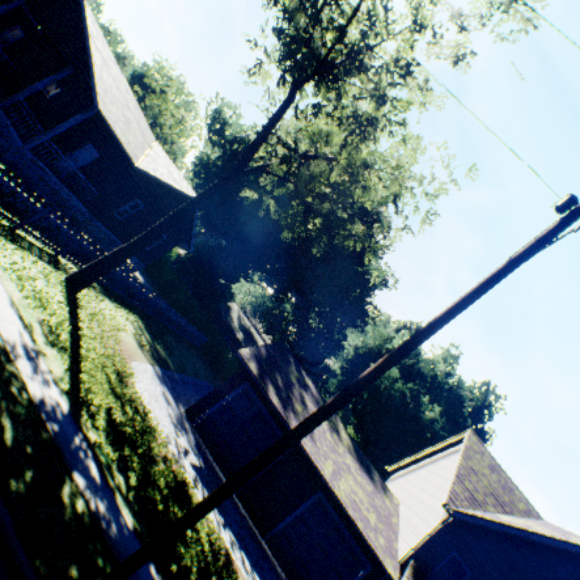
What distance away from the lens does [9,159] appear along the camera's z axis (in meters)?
16.9

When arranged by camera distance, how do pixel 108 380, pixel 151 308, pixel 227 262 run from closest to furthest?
pixel 108 380 < pixel 151 308 < pixel 227 262

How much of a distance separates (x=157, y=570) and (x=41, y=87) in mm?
18858

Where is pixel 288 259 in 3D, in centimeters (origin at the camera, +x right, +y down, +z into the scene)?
(-13, -354, 4726)

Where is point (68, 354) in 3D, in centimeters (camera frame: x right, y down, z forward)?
(-579, 164, 1117)

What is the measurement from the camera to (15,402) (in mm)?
7530

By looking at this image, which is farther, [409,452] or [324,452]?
[409,452]

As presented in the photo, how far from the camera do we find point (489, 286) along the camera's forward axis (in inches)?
276

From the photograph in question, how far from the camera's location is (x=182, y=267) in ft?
147

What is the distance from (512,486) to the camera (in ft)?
74.2

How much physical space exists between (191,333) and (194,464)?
20.3 meters

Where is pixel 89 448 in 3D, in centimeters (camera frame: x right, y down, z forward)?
(-417, 327, 899)

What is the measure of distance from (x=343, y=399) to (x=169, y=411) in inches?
478

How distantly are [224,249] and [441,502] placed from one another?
109ft

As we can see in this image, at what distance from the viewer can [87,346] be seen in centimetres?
1285

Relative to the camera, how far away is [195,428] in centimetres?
1893

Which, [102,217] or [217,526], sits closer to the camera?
[217,526]

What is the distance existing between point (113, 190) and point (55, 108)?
630 cm

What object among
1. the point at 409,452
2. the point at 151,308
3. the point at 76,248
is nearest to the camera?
the point at 76,248

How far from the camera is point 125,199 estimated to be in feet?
77.1

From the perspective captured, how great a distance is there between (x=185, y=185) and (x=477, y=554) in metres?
24.4

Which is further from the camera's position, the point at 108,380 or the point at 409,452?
the point at 409,452

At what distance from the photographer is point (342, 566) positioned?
17.6 metres
